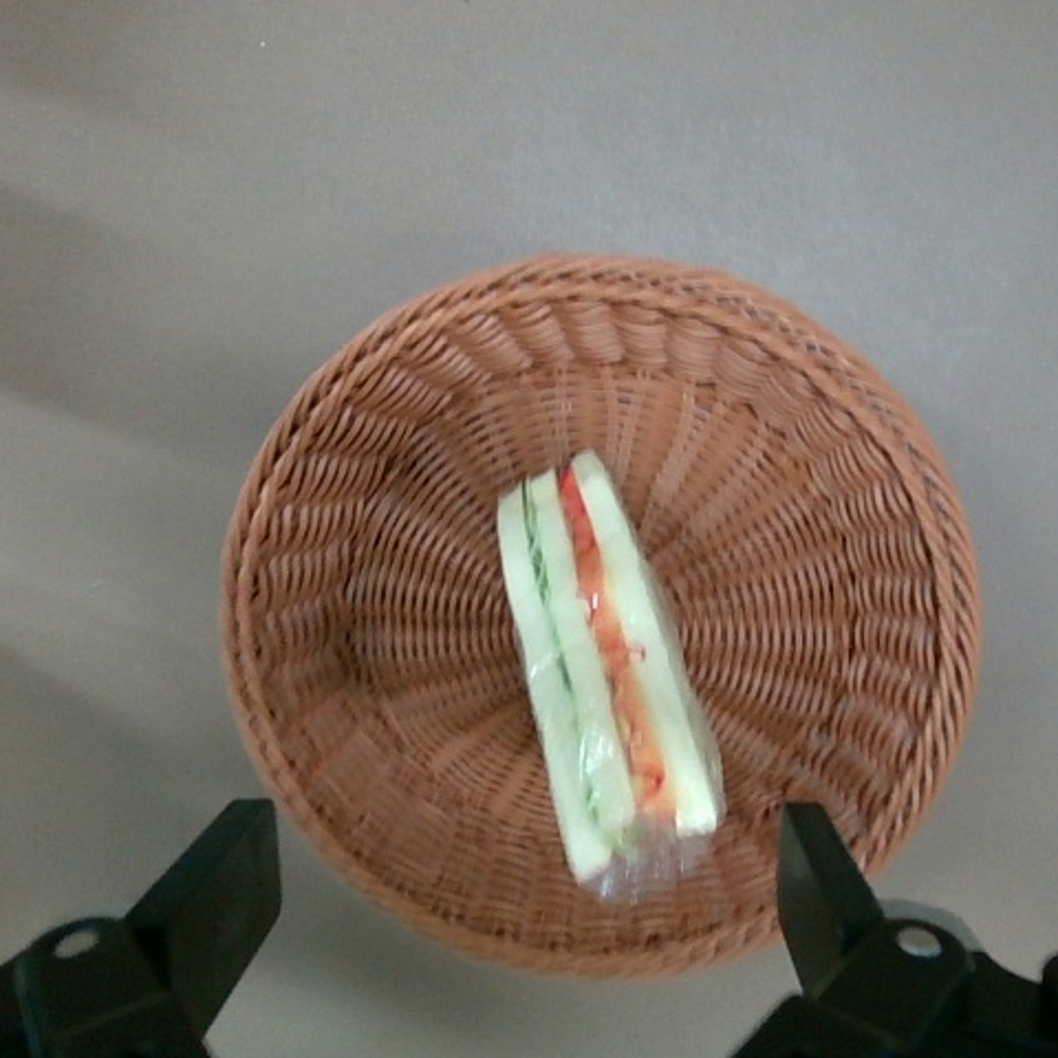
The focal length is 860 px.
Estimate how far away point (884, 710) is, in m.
0.350
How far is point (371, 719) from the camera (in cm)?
38.4
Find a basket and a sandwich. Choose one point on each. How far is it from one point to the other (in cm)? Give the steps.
Basket: at (375, 664), depth ≈ 38.0 cm
Sandwich: at (605, 664), depth ≈ 29.0 cm
Difference in the image plane ≈ 10.2 cm
Depth difference = 38.0 − 29.0 = 9.0 cm
Distance = √(difference in the image plane² + depth difference²) = √(10.2² + 9.0²) = 13.6 cm
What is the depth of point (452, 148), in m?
0.340
